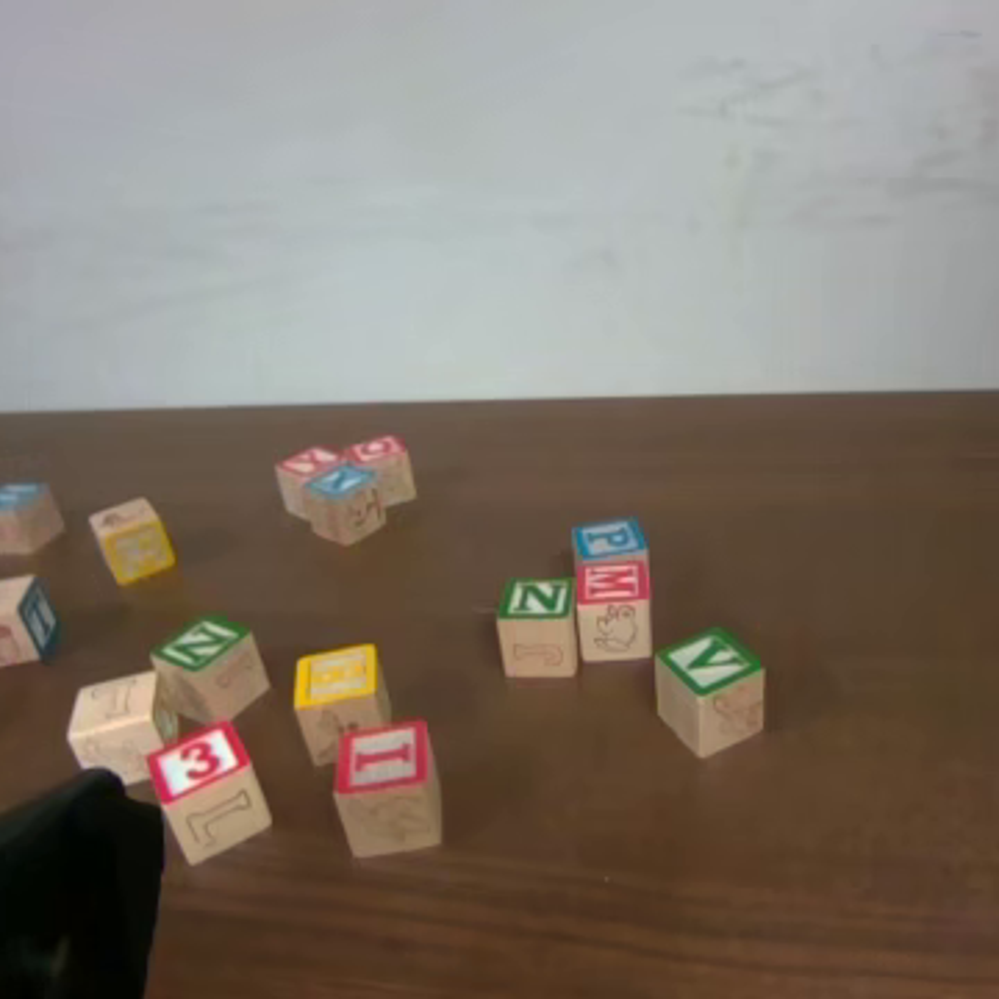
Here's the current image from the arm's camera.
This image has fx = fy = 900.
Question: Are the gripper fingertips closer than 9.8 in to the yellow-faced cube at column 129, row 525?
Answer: no

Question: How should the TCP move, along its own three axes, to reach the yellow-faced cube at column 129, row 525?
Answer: 9.2 in left, 5.4 in down and 13.6 in forward

